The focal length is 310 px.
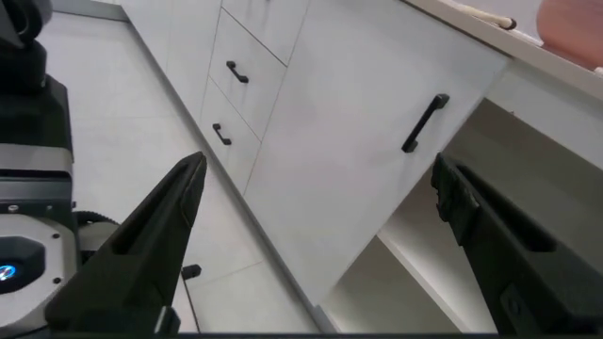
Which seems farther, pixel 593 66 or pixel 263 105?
pixel 263 105

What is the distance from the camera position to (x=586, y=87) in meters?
0.312

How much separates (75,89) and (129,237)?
1.500 metres

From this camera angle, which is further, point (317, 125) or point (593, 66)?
point (317, 125)

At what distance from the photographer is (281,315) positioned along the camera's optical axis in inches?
31.00

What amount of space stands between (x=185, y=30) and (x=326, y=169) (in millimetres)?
803

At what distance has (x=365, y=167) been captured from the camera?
588 mm

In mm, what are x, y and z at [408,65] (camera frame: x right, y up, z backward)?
(172, 164, -478)

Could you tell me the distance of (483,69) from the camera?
39.0cm

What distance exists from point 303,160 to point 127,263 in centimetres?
66.0

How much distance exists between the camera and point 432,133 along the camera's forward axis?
46.2 centimetres

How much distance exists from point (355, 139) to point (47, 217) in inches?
19.21

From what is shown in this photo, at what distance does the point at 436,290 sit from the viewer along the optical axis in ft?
1.619

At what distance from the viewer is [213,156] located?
1.162 m

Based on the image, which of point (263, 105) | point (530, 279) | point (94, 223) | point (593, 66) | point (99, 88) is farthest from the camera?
point (99, 88)

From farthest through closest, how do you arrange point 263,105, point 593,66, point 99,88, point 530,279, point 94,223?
point 99,88 > point 263,105 > point 94,223 > point 593,66 > point 530,279

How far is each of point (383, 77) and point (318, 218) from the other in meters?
0.348

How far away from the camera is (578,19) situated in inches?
13.06

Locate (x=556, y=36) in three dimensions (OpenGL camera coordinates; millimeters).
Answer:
(300, 156, -352)

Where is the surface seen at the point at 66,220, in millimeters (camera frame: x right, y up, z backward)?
(-289, -63, -380)

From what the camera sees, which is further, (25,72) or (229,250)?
(229,250)

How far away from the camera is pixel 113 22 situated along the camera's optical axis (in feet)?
5.987

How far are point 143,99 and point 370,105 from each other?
1.129 m
